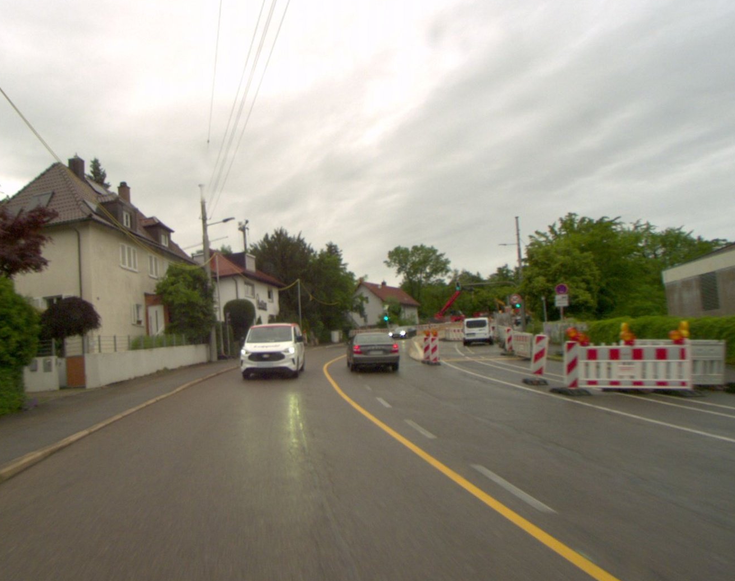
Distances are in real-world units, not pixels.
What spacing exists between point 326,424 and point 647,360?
734 cm

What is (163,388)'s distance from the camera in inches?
568

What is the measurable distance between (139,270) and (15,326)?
16.3 m

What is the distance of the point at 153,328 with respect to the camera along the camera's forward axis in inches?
991

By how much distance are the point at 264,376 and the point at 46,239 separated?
1008 cm

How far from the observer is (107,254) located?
21.9 m

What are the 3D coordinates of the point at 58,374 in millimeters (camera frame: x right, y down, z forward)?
(-9763, 2578, 14118)

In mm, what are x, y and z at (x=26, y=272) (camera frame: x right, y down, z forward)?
(-13501, -858, 17706)

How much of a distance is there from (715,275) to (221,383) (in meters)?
29.7

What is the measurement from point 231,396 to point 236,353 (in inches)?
713

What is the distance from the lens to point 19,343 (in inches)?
372

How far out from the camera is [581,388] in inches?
494

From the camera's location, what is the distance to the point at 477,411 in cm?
1068

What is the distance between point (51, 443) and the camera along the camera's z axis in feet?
22.1

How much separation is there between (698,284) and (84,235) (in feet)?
113

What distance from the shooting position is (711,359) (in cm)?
1355

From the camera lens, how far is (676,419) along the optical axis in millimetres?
10058

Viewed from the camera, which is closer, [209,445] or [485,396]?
[209,445]

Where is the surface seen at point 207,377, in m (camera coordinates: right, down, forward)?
(-5.91, 3.12, 17.74)

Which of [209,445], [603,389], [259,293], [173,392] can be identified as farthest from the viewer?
[259,293]

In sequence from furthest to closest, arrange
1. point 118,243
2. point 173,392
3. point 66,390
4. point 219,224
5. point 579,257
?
point 579,257
point 219,224
point 118,243
point 66,390
point 173,392

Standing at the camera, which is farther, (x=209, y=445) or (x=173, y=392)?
(x=173, y=392)

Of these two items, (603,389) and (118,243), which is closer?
(603,389)
